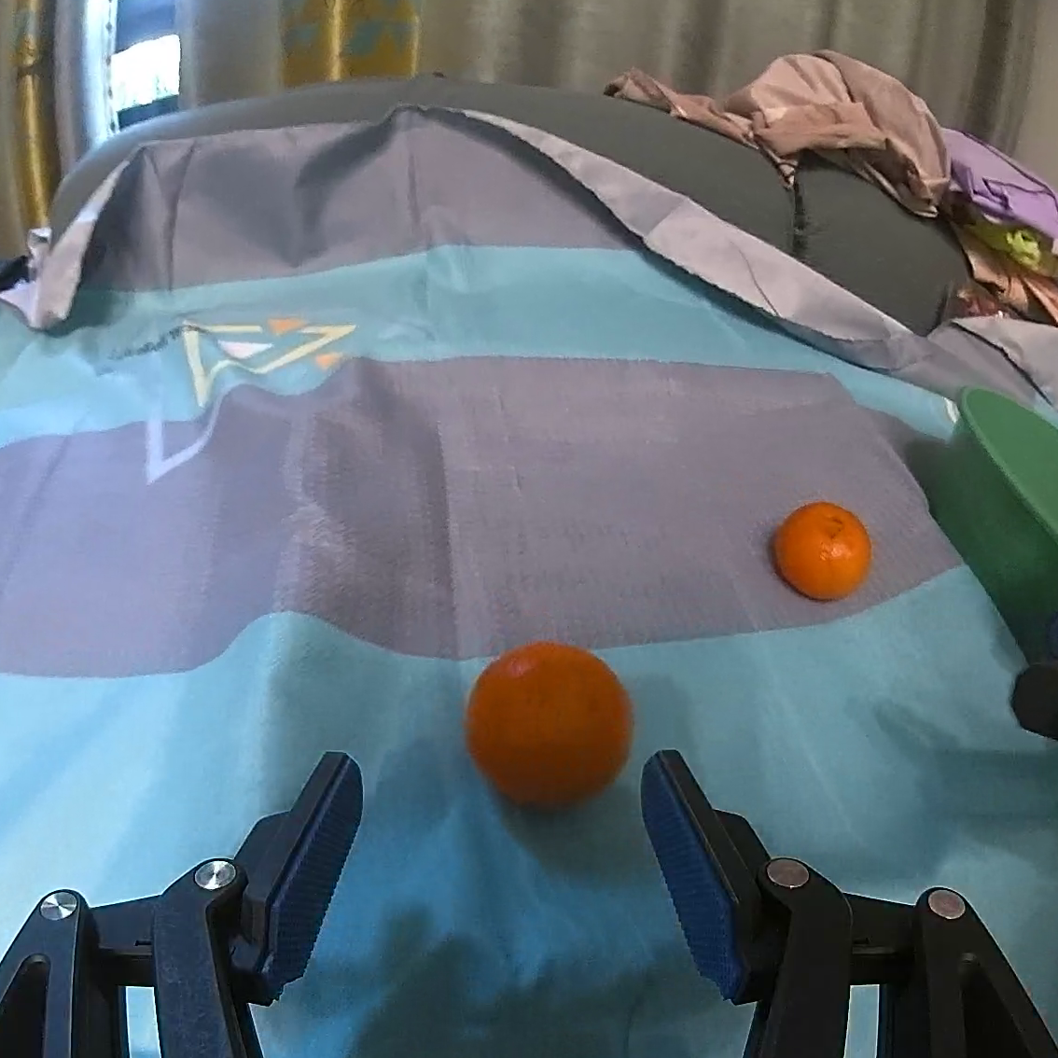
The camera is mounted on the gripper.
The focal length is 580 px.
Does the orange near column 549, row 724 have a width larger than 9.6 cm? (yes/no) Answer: No
